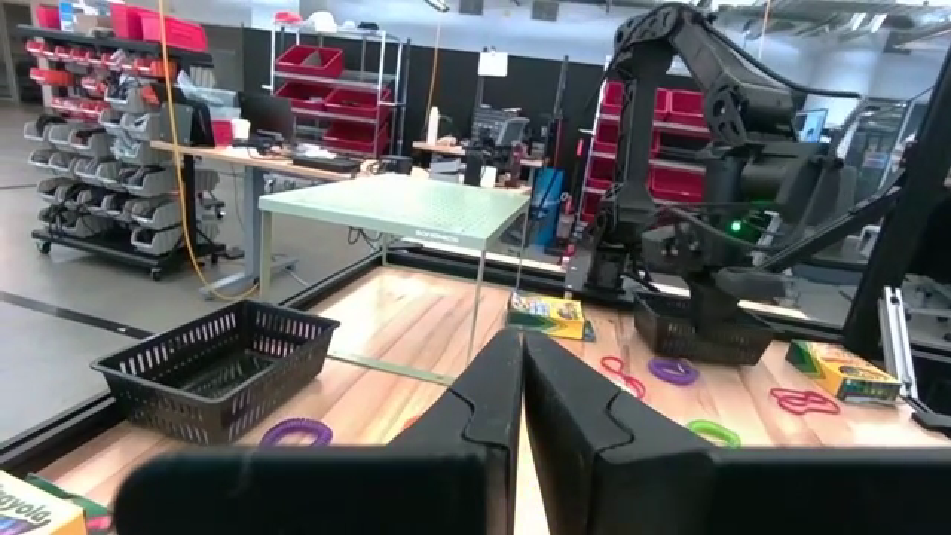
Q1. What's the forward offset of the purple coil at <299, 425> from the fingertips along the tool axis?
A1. Approx. 21.5 cm.

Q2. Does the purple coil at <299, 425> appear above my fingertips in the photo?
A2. No.

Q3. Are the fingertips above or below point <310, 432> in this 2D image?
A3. In the 2D image, the fingertips are above point <310, 432>.

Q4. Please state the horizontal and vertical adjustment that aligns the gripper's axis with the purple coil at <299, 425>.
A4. Go 15.2 cm left and 18.7 cm down.

